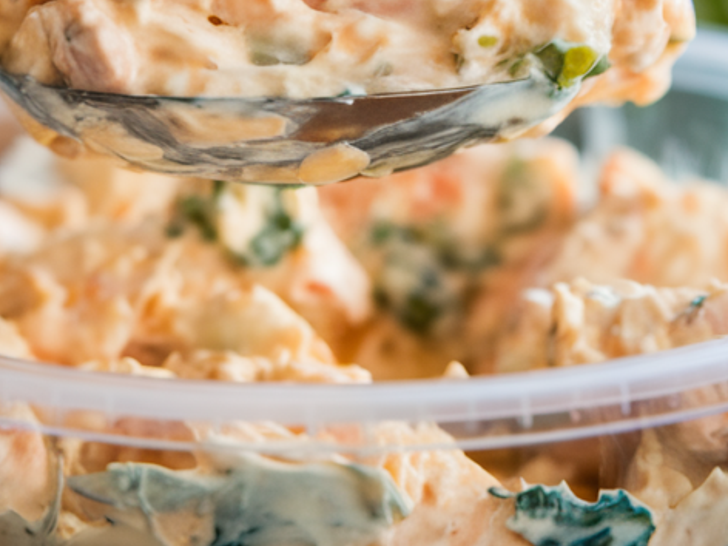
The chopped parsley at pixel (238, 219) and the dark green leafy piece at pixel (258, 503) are 2.0 in apart.
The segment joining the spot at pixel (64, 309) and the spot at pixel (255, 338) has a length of 0.8 in.
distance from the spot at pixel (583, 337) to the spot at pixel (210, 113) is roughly 1.7 in
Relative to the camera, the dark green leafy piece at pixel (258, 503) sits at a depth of 6.9 in.
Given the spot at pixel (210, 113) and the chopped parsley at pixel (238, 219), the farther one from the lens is the chopped parsley at pixel (238, 219).
